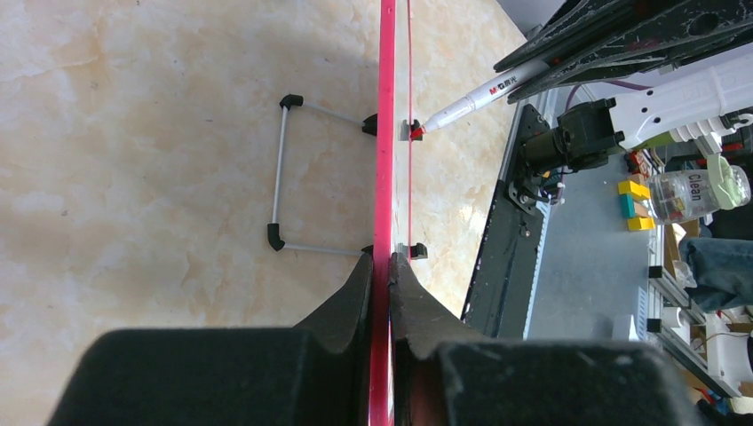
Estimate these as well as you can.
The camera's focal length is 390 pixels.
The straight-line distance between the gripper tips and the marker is 11.8 centimetres.
